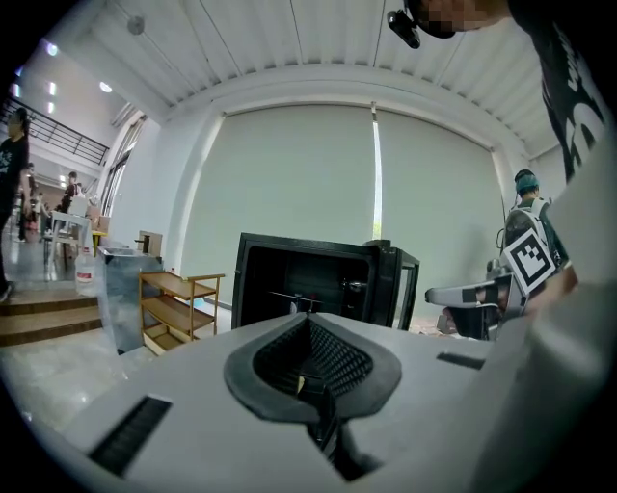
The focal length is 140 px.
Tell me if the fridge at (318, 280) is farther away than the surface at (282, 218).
no

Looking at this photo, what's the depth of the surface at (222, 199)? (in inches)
49 inches

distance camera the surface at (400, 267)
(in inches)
10 inches

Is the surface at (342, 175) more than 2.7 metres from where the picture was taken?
no

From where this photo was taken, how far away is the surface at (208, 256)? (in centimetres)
121 centimetres

